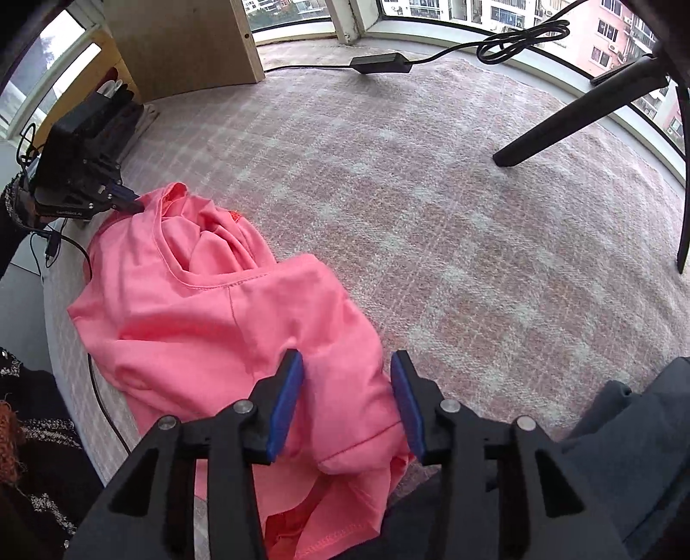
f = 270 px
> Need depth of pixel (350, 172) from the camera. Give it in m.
0.174 m.
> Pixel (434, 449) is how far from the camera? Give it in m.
0.062 m.
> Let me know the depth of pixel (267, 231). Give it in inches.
7.0 in.
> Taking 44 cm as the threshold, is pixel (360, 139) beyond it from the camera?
No.
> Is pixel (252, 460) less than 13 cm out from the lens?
Yes.
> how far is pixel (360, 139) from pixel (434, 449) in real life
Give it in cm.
20.0 cm.
